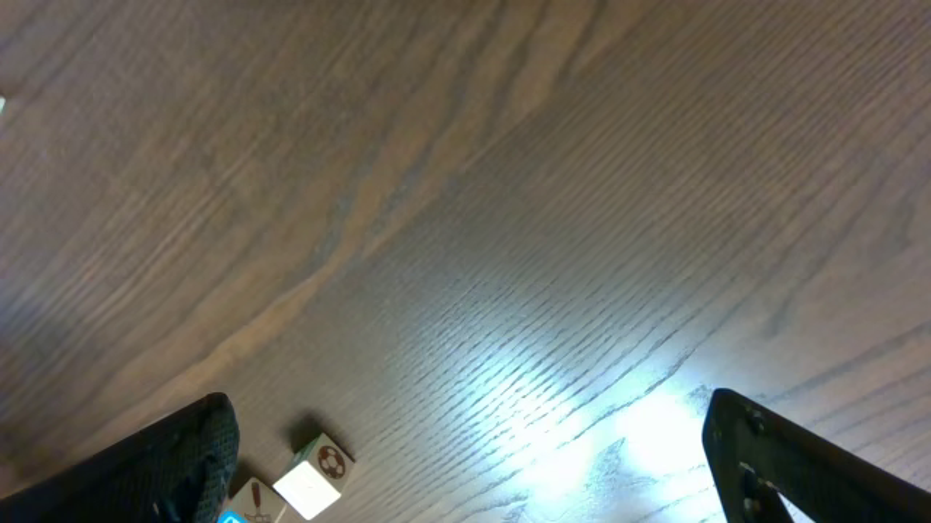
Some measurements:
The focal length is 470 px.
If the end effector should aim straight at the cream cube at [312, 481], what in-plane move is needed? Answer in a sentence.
It needs 0.088 m left and 0.160 m down.
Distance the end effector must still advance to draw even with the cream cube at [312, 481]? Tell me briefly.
0.123 m along the approach axis.
